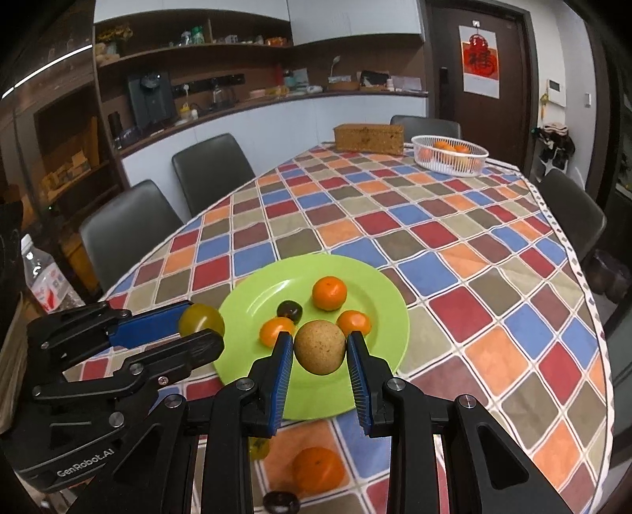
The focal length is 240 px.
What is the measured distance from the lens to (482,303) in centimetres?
26.3

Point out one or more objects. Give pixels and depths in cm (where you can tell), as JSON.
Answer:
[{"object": "tan speckled fruit", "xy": [320, 346], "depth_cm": 11.4}, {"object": "dark plum", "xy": [281, 503]}]

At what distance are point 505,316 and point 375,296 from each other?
0.179 m

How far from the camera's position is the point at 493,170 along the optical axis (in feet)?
2.125

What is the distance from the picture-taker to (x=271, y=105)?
4.172 feet

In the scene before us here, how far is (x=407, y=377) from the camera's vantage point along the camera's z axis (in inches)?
8.39

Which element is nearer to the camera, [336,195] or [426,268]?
[426,268]

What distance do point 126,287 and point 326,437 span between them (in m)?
0.459

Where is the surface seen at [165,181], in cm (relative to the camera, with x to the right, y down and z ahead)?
(-67.6, -40.0, 85.8)

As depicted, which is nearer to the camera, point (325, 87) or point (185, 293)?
point (185, 293)

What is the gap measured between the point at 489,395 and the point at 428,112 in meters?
1.900

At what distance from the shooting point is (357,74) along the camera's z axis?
1.548 m

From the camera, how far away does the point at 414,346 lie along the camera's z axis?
0.782ft

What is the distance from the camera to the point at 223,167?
1010 millimetres

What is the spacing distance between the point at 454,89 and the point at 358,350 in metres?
2.361

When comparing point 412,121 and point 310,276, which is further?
point 412,121

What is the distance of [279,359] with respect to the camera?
96mm

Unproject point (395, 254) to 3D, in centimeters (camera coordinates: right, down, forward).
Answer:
(11.4, -2.8, 35.6)
